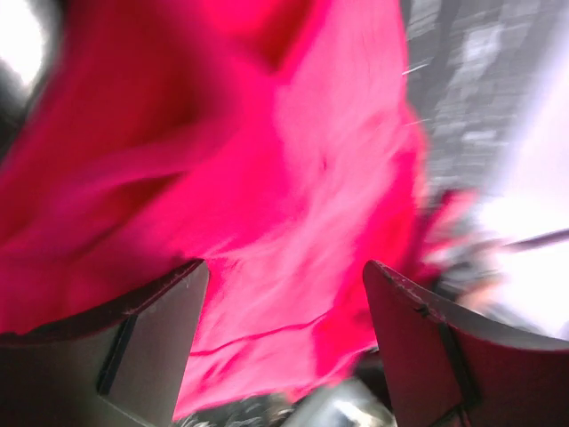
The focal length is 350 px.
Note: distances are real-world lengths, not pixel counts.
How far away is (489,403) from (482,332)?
13 mm

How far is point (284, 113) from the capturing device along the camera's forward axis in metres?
0.123

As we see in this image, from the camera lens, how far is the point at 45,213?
89 millimetres

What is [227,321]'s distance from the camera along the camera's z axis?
0.571 ft

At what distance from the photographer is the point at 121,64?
84 mm

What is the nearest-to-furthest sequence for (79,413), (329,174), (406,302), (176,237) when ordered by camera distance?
(79,413) → (406,302) → (176,237) → (329,174)

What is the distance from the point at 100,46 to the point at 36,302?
0.075 m

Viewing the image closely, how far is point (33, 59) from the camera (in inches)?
2.84

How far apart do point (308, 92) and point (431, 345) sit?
93 mm

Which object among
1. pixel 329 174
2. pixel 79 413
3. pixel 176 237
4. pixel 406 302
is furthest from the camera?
pixel 329 174

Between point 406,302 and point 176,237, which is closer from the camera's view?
point 406,302

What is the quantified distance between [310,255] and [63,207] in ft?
0.442

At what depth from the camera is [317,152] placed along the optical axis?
0.151 metres

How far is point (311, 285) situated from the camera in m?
0.224

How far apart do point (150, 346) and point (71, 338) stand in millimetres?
35

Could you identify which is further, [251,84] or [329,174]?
[329,174]

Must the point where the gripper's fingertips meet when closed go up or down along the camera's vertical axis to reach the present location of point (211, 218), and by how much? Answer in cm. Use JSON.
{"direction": "up", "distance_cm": 1.9}

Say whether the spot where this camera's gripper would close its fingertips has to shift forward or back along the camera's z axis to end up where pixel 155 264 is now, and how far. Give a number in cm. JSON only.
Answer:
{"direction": "back", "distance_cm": 2.8}

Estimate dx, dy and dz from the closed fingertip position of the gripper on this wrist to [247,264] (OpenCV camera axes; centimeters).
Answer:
(-1.6, 0.3, 1.1)

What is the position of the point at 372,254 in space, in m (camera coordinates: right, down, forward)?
(0.064, 0.028, 0.254)

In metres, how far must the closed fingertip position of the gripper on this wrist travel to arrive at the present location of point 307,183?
0.036

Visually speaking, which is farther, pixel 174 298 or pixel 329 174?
pixel 329 174

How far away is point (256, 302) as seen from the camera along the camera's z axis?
7.24 inches

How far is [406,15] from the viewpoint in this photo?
6.27 inches

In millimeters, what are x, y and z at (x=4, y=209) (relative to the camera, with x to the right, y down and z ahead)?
(-69, -2, 84)

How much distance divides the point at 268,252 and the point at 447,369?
0.099 m

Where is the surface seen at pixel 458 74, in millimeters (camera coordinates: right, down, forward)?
(122, -100, 242)
